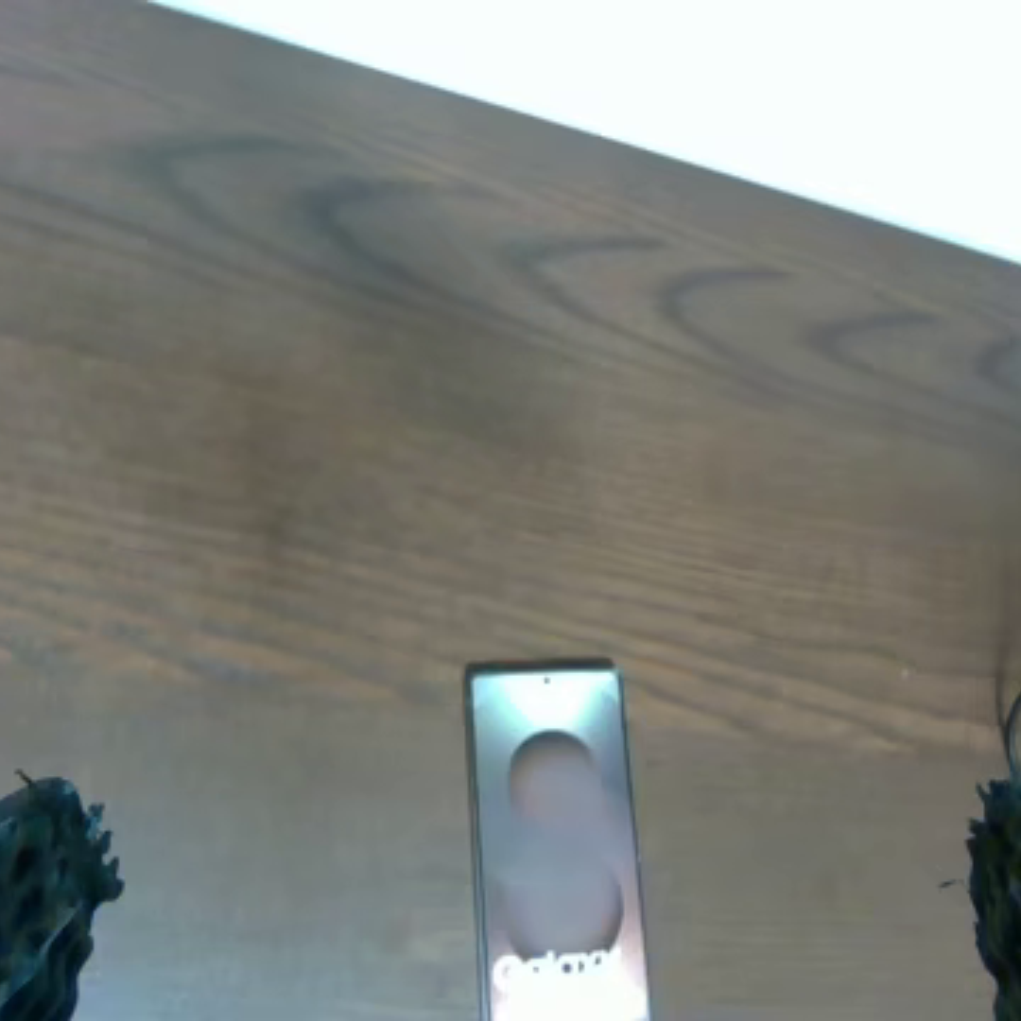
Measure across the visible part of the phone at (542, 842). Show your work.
Real span ≈ 7.7 cm
Endpoints: (475, 846), (634, 838)
Span in pixels = √((634 - 475)² + (846 - 838)²) = 159 px
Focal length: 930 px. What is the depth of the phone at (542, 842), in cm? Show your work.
Distance = focal length × real span / span in pixels = 930 × 7.7 / 159 = 45.0 cm
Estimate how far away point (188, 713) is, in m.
0.388
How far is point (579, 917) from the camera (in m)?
0.416
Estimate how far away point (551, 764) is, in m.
0.431
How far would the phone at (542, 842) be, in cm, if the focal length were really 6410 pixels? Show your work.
Distance = focal length × real span / span in pixels = 6410 × 7.7 / 159 = 310.4 cm
